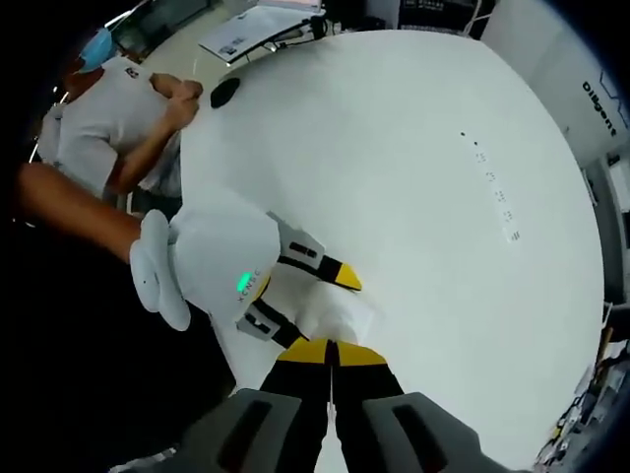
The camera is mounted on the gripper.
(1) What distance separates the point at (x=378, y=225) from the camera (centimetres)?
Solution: 32 centimetres
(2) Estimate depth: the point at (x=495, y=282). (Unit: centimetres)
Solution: 29 centimetres
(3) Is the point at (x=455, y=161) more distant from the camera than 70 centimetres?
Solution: no
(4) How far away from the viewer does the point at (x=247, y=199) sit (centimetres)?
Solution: 35 centimetres
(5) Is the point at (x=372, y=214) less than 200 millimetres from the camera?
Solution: no
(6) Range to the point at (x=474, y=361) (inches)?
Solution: 11 inches
